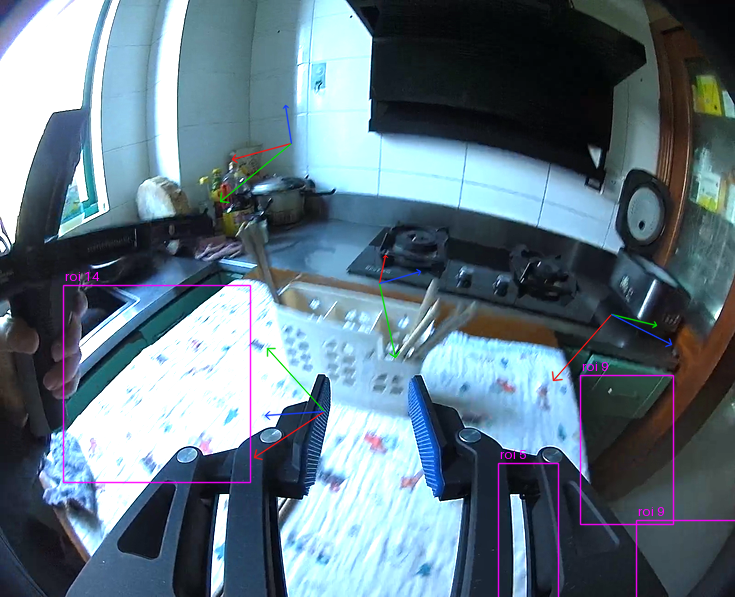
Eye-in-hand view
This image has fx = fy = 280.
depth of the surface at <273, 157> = 111.4 cm
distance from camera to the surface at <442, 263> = 82.0 cm
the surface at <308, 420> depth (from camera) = 8.7 cm
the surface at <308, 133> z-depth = 101.3 cm
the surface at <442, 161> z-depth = 92.9 cm
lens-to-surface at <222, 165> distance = 99.3 cm
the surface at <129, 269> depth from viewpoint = 69.4 cm
